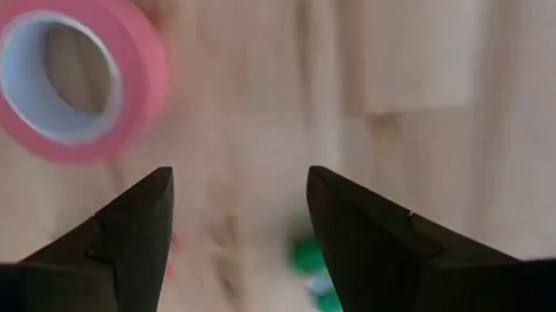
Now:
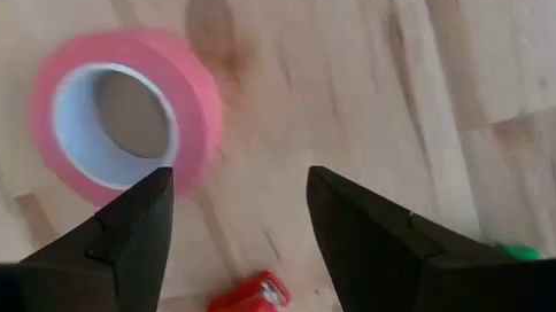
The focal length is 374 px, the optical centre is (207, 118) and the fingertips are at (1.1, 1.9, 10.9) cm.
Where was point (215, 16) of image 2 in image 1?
out of view
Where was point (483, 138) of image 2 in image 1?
[360, 125]
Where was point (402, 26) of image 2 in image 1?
[311, 13]
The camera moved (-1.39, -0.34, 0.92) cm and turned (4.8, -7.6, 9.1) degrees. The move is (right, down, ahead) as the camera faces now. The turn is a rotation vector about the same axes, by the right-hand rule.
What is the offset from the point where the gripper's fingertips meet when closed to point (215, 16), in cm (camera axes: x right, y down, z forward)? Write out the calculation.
Match in image 1: out of view, so can't triangulate
Depth: about 12.7 cm
Right of the camera = (x - centre x) * depth / focal length = (215 - 207) * 12.7 / 374 = 0.3 cm
Down from the camera = (y - centre y) * depth / focal length = (16 - 118) * 12.7 / 374 = -3.5 cm
From the fingertips = (right, down, depth) - fingertips = (0.3, -3.5, 12.7) - (1.1, 1.9, 10.9) = (-0.8, -5.4, 1.8) cm
If I closed now, would that point be between the fingertips? no
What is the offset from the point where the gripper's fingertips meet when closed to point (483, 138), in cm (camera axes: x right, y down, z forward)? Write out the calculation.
Match in image 1: (360, 125)
Lens distortion: small
With the camera's turn undone = (360, 125) rotated by (-4.8, 7.6, -9.1) degrees = (424, 128)
Shift in x = 424 - 483 = -59 px
Pixels from centre = 424 - 207 = 217 px
Depth = (focal length * move right - pixels from centre * move ahead) / shift = (374 * (-1.39) - 217 * 0.92) / (-59) = (-519.86 - 199.64) / (-59) = -719.5 / (-59) = 12.2 cm
Right of the camera = (x - centre x) * depth / focal length = (483 - 207) * 12.2 / 374 = 9.0 cm
Down from the camera = (y - centre y) * depth / focal length = (138 - 118) * 12.2 / 374 = 0.7 cm
From the fingertips = (right, down, depth) - fingertips = (9.0, 0.7, 12.2) - (1.1, 1.9, 10.9) = (7.9, -1.2, 1.3) cm
If I closed now, would that point be between the fingertips? no
